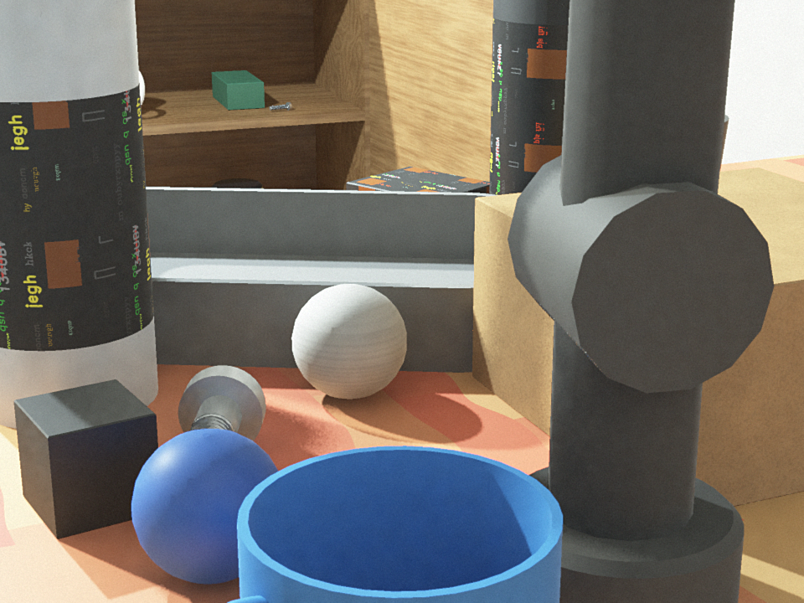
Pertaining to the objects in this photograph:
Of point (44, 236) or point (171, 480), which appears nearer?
point (171, 480)

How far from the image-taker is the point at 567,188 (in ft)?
1.46

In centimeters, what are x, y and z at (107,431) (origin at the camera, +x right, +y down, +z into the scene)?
(-11.6, 5.1, 53.6)

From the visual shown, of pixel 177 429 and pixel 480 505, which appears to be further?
pixel 177 429

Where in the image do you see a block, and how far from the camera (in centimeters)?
(83,455), 53.3 centimeters

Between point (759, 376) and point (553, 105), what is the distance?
1.159ft

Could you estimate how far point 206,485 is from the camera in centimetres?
47.7

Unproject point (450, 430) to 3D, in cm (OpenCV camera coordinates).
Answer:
(2.3, 6.0, 63.9)

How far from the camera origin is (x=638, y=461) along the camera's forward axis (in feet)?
1.49

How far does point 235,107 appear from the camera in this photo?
1.93 meters

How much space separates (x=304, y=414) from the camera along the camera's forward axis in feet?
2.15

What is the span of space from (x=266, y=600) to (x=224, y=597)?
5.56 inches

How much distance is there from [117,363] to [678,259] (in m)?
0.31

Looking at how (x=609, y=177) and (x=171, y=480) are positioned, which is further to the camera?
(x=171, y=480)

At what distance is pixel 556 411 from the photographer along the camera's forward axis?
46.9cm

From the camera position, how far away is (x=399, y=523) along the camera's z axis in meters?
0.43

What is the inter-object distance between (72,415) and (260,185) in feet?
4.74

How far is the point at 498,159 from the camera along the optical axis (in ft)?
2.94
